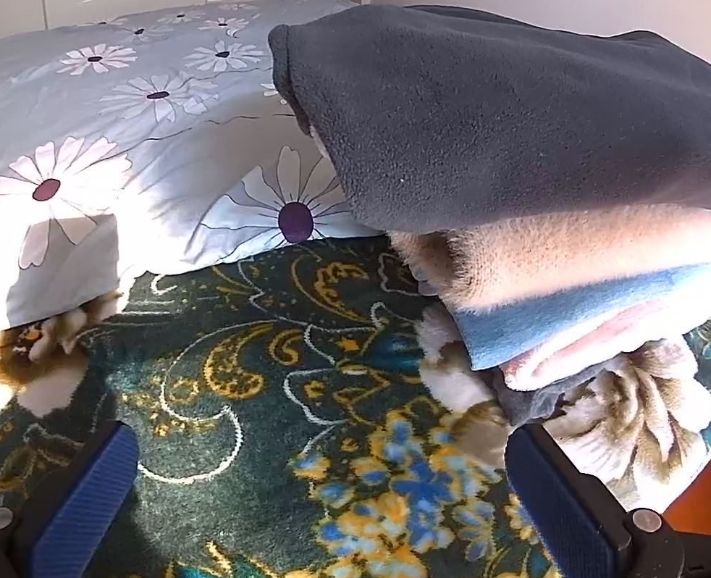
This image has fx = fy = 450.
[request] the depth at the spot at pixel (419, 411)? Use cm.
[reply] About 26.8 centimetres
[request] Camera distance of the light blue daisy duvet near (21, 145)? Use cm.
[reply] About 45.5 centimetres
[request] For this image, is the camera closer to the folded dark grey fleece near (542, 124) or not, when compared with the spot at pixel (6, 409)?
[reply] Yes
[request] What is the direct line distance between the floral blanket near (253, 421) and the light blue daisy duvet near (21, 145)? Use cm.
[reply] About 51.6 centimetres
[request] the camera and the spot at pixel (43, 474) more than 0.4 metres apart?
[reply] No
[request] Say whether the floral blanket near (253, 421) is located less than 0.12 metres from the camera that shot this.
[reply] No
